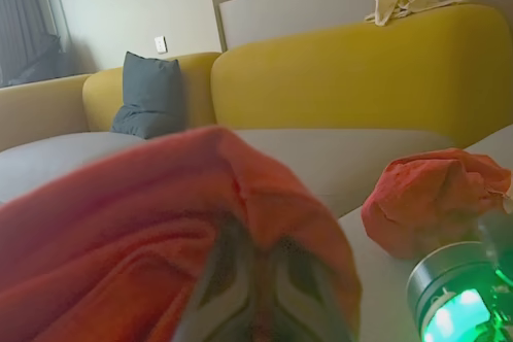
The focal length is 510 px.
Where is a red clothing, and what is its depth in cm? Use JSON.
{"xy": [442, 186], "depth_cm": 56.2}
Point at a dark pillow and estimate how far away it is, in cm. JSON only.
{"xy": [149, 117], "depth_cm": 208.4}
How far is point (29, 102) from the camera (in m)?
2.688
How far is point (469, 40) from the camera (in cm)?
132.1
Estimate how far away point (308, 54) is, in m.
1.662
